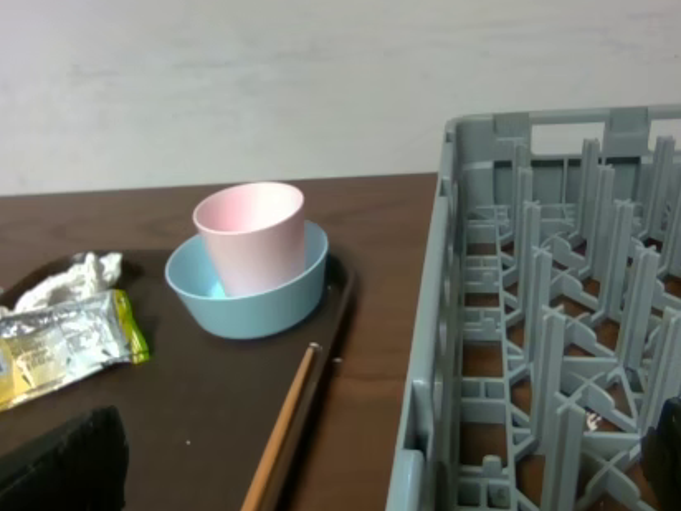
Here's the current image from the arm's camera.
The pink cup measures 6.6 centimetres across.
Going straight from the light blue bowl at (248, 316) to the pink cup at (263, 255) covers 4.4 centimetres.
